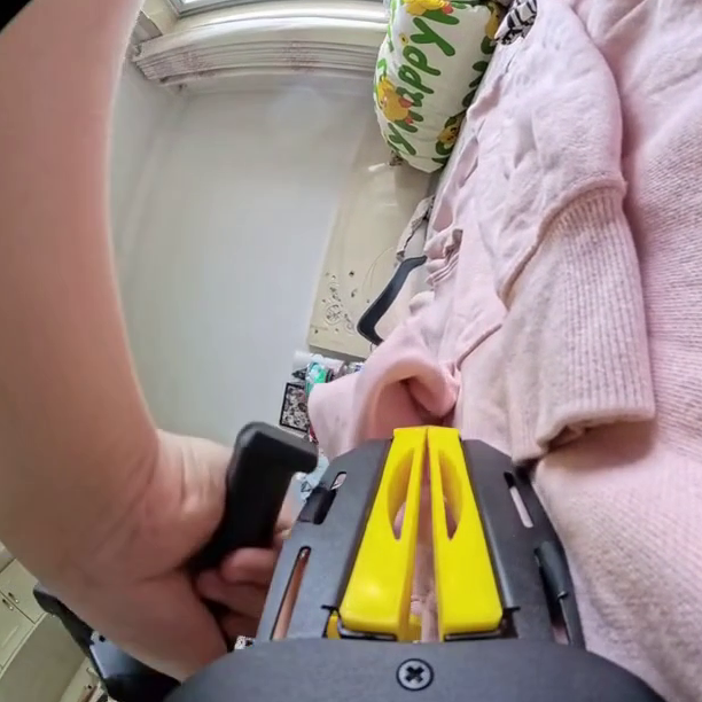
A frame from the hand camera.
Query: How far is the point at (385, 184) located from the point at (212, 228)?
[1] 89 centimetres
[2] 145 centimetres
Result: [2]
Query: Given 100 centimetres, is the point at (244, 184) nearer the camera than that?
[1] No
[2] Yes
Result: [1]
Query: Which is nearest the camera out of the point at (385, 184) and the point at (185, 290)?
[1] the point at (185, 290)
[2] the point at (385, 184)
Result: [2]
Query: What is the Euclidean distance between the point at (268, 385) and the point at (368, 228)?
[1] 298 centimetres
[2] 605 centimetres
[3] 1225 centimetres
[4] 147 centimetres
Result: [4]
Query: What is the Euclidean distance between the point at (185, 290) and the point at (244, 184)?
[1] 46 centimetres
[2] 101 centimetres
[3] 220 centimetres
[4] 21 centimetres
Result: [2]
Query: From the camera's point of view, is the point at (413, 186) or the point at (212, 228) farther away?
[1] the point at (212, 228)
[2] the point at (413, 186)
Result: [1]
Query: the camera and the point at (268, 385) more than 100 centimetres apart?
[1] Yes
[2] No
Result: [1]
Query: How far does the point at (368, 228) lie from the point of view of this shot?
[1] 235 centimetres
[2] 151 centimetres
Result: [1]
